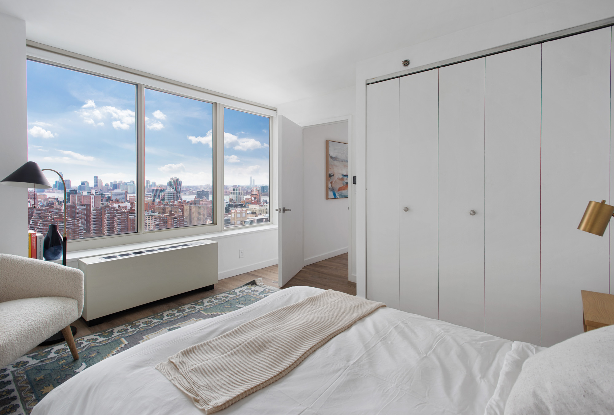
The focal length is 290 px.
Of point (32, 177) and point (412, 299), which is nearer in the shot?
point (32, 177)

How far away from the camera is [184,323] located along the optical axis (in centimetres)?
254

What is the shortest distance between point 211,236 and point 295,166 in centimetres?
142

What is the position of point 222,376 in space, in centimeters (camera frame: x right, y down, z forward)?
(-29, 57, 99)

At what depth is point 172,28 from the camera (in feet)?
7.70

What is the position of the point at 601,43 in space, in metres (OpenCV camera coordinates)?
(1.89, -1.05, 1.86)

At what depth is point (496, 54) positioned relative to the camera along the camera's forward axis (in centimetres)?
222

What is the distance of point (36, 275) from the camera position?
1.94 m

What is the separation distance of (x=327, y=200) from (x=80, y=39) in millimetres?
3589

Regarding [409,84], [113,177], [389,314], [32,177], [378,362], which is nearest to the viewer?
[378,362]

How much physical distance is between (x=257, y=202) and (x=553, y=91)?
365 centimetres

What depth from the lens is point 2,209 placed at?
2182 mm

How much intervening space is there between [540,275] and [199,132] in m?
3.84

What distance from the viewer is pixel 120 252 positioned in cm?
284

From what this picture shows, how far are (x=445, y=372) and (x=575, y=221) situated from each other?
1.69 metres

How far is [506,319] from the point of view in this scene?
2.19 m

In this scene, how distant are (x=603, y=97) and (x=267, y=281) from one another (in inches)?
136

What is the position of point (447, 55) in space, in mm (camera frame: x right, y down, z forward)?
(1169, -1267, 2422)

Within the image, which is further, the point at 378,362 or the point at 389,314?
the point at 389,314

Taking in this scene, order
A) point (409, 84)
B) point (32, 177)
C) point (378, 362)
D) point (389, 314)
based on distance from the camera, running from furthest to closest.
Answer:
point (409, 84) > point (32, 177) > point (389, 314) > point (378, 362)

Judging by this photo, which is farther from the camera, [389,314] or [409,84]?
[409,84]

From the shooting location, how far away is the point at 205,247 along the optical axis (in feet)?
10.8

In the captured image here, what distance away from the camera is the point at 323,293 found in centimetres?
177
